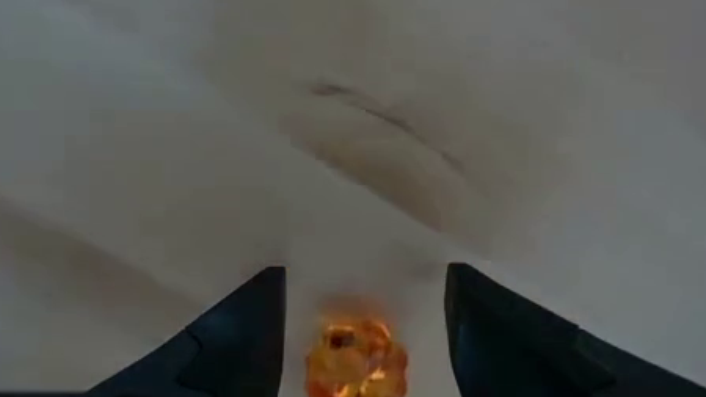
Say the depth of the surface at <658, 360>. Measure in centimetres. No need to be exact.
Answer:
13 cm
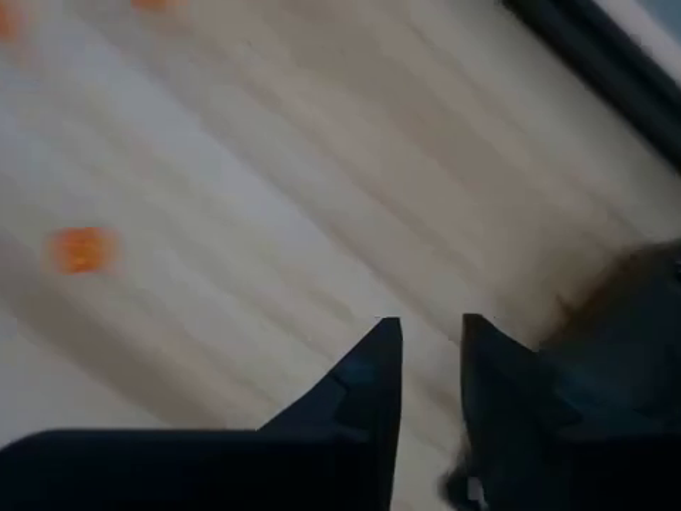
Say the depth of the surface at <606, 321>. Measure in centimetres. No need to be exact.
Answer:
22 cm
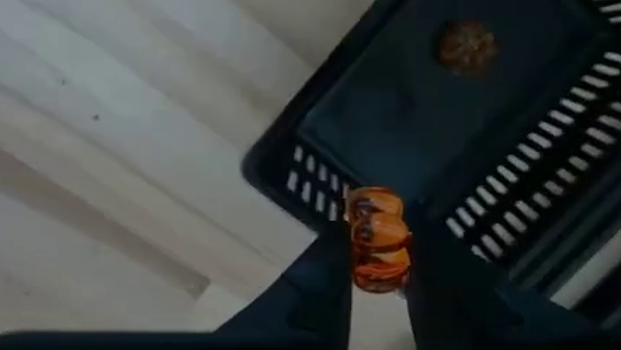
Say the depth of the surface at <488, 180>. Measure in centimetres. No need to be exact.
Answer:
21 cm
